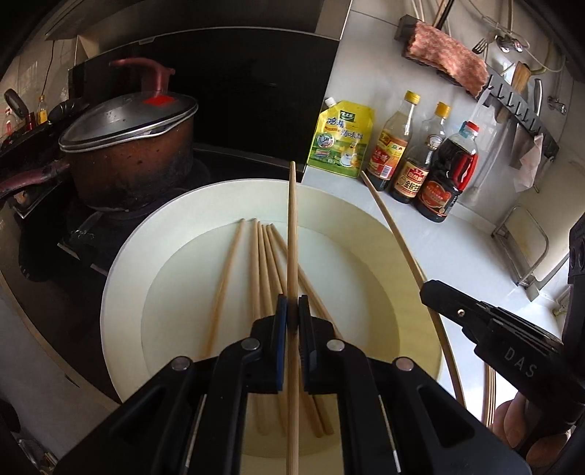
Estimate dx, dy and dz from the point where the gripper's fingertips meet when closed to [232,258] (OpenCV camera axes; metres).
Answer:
(-0.063, -0.020, 0.101)

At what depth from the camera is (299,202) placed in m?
0.275

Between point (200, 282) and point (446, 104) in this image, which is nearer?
point (200, 282)

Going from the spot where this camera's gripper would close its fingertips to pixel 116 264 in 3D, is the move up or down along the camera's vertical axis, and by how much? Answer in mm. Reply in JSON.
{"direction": "up", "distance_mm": 20}

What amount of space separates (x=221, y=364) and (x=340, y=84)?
53.2 centimetres

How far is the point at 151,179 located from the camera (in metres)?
0.202

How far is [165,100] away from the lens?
0.606 feet

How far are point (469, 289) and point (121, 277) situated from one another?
0.518m

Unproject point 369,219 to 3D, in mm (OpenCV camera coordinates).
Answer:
(92, -30, 252)

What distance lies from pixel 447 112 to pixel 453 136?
0.061 m

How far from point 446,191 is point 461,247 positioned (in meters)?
0.137

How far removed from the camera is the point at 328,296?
0.755 feet

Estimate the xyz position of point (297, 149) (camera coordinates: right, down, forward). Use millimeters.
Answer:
(13, -202, 446)

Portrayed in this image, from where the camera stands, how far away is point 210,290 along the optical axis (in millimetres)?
204

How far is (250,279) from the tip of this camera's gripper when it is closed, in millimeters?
100

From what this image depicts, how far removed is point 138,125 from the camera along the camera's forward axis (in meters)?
0.151

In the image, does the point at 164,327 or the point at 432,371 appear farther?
the point at 164,327

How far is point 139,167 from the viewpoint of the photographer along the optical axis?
18.1 cm

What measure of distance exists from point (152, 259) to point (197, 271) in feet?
0.162

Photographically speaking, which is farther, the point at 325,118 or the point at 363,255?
the point at 325,118

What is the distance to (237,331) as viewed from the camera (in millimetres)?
180

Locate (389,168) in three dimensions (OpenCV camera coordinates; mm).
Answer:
(214, -167, 439)

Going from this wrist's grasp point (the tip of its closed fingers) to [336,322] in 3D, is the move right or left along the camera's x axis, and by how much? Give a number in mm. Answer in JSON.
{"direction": "right", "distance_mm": 44}

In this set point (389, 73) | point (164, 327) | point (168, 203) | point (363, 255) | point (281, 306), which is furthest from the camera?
point (389, 73)

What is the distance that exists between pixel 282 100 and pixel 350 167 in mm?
216

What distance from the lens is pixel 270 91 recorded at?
364 mm

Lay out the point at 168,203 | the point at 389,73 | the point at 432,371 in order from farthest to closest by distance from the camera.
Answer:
1. the point at 389,73
2. the point at 168,203
3. the point at 432,371
